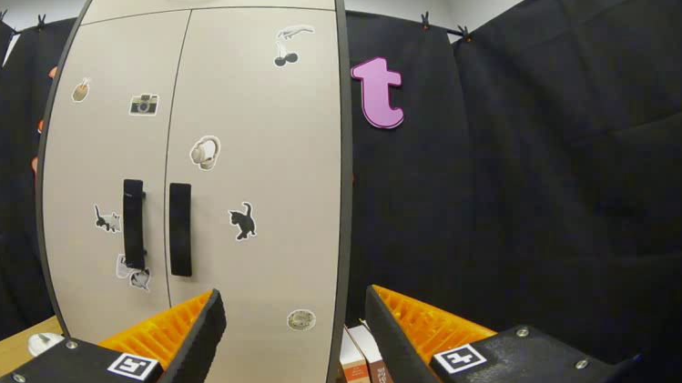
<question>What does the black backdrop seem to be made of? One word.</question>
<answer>Fabric</answer>
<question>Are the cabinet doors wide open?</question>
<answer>No, the cabinet doors are closed.</answer>
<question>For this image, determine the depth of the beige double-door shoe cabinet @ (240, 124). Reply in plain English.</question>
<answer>394 mm from the camera.</answer>
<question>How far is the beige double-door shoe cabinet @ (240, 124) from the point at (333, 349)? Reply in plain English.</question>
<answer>I'd say 438 mm.</answer>
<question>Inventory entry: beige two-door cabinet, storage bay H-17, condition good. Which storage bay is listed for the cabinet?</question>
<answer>The cabinet is listed in storage bay H-17.</answer>
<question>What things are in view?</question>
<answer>In view are a beige cabinet with stickers and black handles, a pink letter t, black curtains held by clips, some boxes or books, and two orange and black gripper fingers.</answer>
